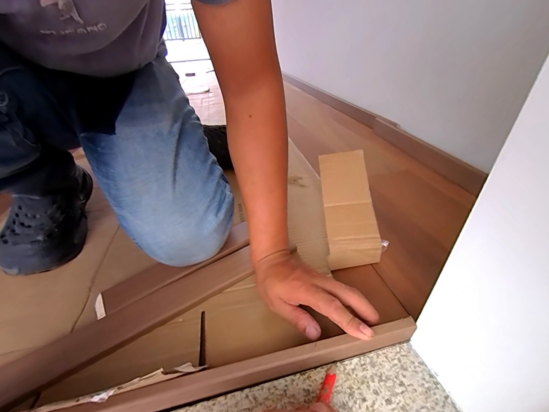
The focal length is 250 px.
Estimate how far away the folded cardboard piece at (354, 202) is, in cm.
43.1
